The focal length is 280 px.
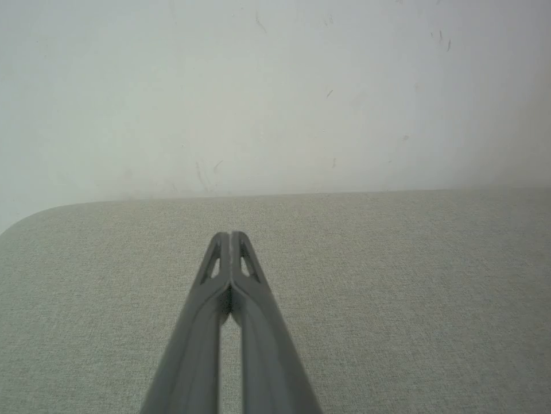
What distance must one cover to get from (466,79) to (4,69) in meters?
0.773

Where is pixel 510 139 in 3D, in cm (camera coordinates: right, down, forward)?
(43.1, -12.5, 55.2)

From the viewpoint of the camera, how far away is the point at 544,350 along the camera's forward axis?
22.1 centimetres

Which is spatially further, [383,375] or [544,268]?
[544,268]

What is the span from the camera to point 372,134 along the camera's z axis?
525 mm

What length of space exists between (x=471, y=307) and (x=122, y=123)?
543 millimetres

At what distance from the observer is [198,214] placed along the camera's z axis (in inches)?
14.68

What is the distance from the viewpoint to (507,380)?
0.670ft

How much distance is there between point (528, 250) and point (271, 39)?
42.1cm

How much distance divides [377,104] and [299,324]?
407 millimetres

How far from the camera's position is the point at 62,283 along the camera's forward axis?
0.267m

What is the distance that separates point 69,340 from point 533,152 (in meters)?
0.780

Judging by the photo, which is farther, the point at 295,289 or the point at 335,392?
the point at 295,289

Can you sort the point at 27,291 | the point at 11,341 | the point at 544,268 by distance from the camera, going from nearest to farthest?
the point at 11,341 → the point at 27,291 → the point at 544,268

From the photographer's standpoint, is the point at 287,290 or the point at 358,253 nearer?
the point at 287,290

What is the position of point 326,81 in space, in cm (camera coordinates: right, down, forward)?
(8.3, -20.7, 47.0)

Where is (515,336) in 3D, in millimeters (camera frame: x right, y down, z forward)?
(182, 99, 230)

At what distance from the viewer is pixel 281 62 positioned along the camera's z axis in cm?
44.9

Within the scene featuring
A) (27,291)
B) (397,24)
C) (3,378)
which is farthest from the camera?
(397,24)

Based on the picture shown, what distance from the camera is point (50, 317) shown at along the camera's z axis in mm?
233

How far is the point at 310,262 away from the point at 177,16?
40.7 centimetres

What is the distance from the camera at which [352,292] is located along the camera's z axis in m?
0.262

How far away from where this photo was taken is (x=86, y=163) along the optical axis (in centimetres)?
50.3
